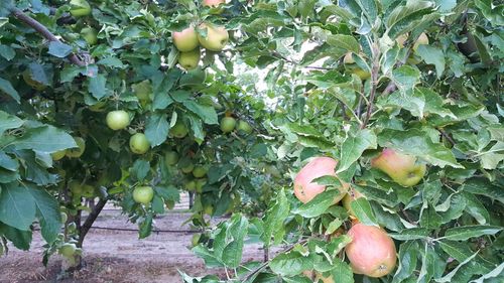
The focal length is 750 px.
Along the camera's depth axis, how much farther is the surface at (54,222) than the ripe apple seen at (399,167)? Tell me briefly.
About 0.436 m.
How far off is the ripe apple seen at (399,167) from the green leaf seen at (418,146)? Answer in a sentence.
It comes to 0.085 m.
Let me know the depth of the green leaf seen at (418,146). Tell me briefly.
Roughly 0.982 m from the viewpoint.
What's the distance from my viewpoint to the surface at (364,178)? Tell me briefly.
Roughly 1.034 m.
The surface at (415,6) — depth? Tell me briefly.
Depth: 0.981 m.
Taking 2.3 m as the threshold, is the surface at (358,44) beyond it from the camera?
Nope.
